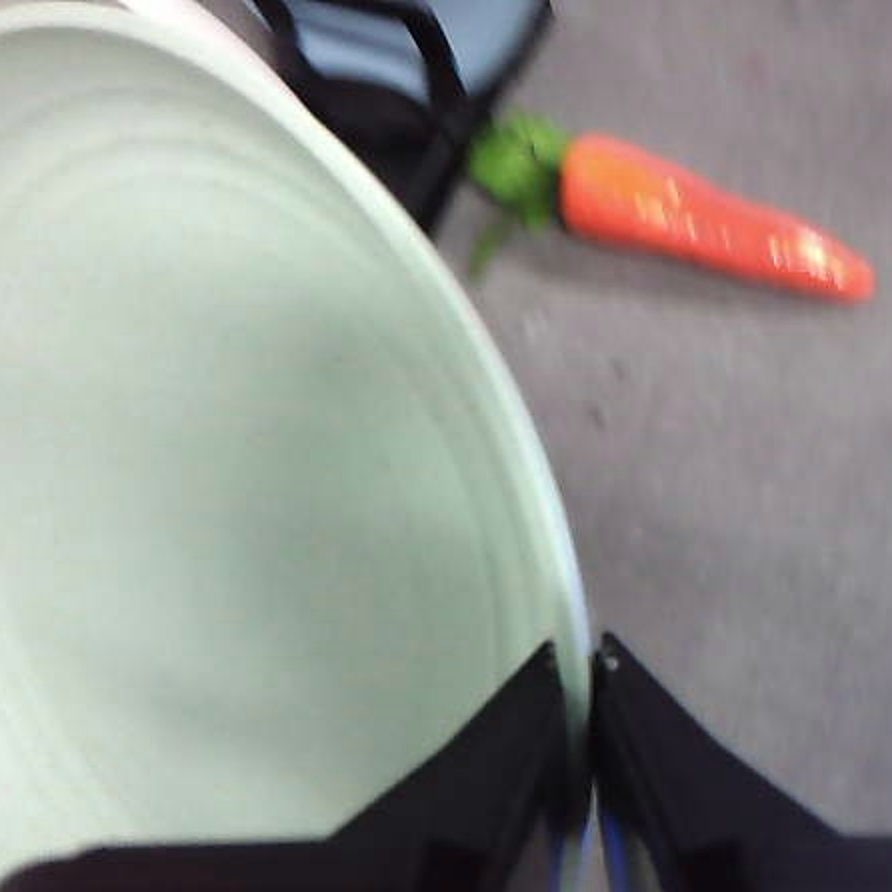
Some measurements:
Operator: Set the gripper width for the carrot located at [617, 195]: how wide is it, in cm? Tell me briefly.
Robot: Around 3.9cm, I'd say.
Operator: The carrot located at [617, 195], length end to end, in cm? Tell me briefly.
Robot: That's around 18.6cm.
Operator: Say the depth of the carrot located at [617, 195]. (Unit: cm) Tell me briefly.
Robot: Estimated at 40.1cm.
